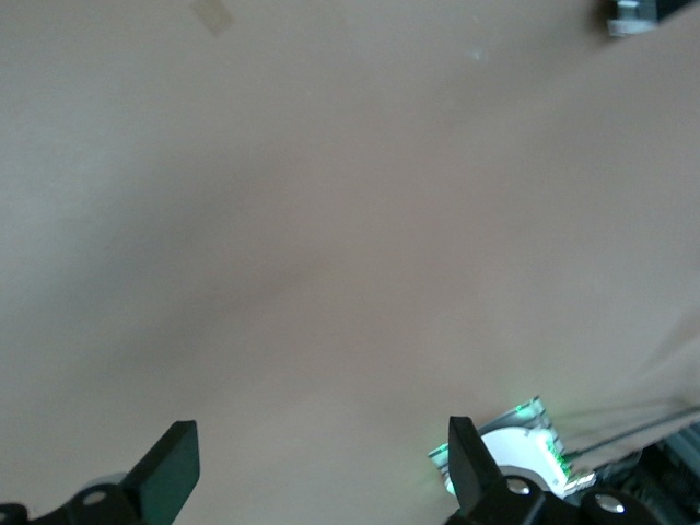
The image puts point x=433, y=164 at a depth of 450 mm.
As for point x=564, y=18 and point x=583, y=327, the farther away is point x=583, y=327.
The vector from point x=326, y=439 to point x=211, y=217 has a length of 362 mm.
The distance of point x=564, y=18 from point x=583, y=327 is about 393 mm.
